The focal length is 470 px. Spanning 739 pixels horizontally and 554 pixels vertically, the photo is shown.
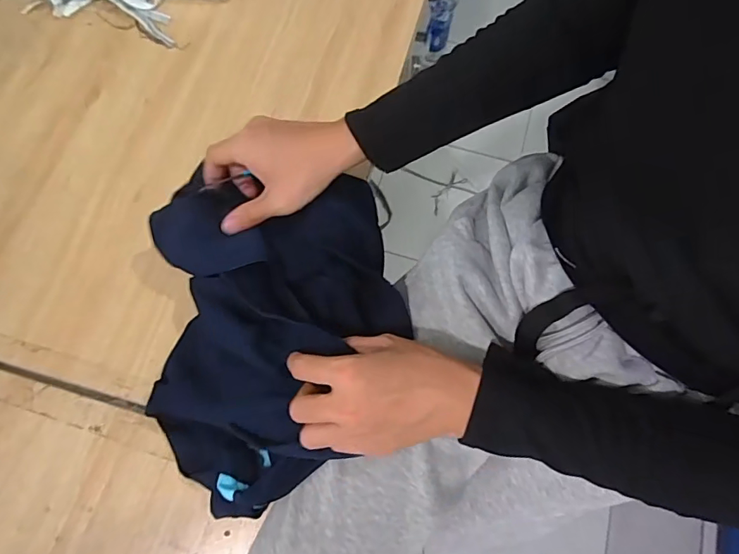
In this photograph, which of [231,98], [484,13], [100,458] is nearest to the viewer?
[100,458]

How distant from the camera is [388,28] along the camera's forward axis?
0.630 metres

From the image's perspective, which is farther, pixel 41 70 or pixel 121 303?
pixel 41 70

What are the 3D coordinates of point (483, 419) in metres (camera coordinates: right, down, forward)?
(0.088, 0.111, 0.365)

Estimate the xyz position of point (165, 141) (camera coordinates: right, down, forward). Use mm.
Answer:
(-248, -165, 570)

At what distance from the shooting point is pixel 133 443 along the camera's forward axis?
0.460 metres

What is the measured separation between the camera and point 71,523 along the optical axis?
17.18 inches

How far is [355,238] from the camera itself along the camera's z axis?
0.481 metres

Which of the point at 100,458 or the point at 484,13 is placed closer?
the point at 100,458

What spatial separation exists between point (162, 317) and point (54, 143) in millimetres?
275

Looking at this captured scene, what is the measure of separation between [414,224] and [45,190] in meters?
1.025

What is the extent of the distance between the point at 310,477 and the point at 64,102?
1.776ft

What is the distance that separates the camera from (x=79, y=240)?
53.2 centimetres

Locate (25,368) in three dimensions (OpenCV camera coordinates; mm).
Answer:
(-352, 94, 480)

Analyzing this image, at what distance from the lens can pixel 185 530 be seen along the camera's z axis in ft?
1.442

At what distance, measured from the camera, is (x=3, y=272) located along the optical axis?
515 mm

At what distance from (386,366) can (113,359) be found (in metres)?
0.305

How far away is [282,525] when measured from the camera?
40.2cm

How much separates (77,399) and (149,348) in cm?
8.2

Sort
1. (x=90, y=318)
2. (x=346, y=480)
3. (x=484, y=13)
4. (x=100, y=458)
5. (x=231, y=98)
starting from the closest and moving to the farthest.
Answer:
(x=346, y=480)
(x=100, y=458)
(x=90, y=318)
(x=231, y=98)
(x=484, y=13)

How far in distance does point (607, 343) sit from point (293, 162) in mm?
320

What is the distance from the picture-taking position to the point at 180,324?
1.606 ft
